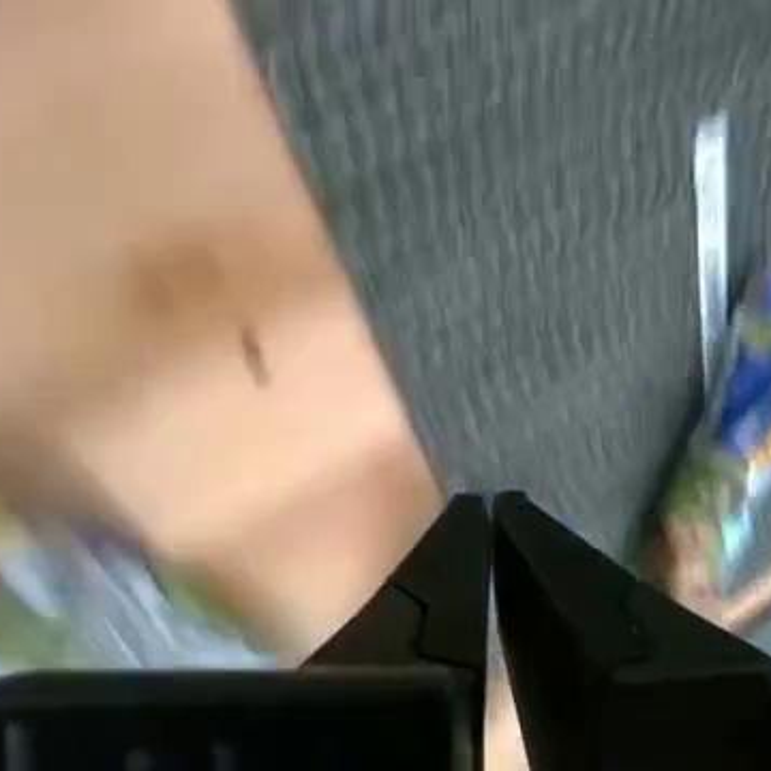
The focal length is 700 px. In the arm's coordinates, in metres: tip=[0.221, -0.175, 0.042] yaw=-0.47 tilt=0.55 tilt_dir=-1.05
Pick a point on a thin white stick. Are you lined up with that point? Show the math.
Thin white stick: pixel (709, 215)
Going straight down, the gripper lands at: (350, 348)
Offset right in the picture ≈ 0.097 m
Offset up in the picture ≈ 0.013 m
Picture right, in the arm's axes = (cos(yaw), sin(yaw)) = (cos(-0.47), sin(-0.47)) = (0.892, -0.453)
Picture up, in the arm's axes = (-sin(yaw), cos(yaw)) = (0.453, 0.892)
Move = offset right × picture right + offset up × picture up = 0.097 × (0.892, -0.453) + 0.013 × (0.453, 0.892) = (0.092, -0.032) m
New position = tip + move = (0.221, -0.175) + (0.092, -0.032) = (0.313, -0.207) m
Distance to move = √(0.092² + (-0.032)²) = 0.097 m
Lined up (within 0.02 m)? 0.097 ≥ 0.02, so no
